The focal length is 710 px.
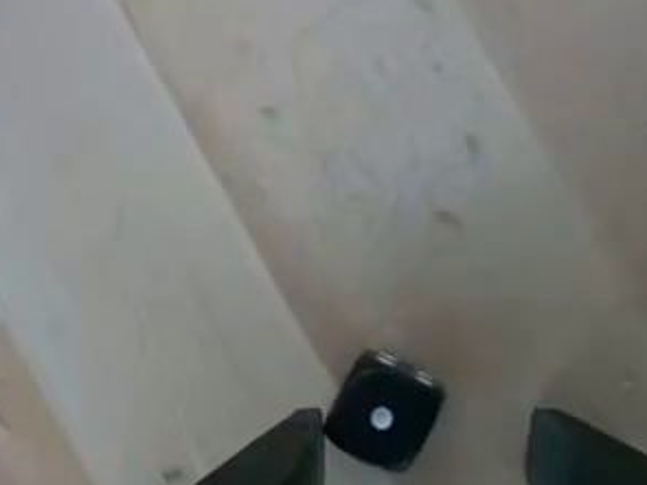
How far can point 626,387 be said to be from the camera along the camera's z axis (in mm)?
103

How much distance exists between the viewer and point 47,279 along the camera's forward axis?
0.12m

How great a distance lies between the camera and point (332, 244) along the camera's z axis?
0.11 meters

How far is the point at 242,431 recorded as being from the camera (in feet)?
0.37

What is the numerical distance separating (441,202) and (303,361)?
32mm

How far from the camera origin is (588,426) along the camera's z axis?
0.10 m

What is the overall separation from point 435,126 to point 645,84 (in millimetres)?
32

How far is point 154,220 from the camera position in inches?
4.56

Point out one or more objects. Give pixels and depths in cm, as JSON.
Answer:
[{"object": "tiny black die", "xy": [384, 411], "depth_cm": 10.2}]

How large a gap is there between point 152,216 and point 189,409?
0.03 meters

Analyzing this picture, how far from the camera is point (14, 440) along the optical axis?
4.64 inches

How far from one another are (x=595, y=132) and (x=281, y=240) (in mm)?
50

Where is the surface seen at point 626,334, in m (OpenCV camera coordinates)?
(0.045, 0.014, 0.103)

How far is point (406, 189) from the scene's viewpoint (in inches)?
4.31

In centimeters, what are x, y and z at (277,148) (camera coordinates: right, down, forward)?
(-0.7, -1.4, 11.3)
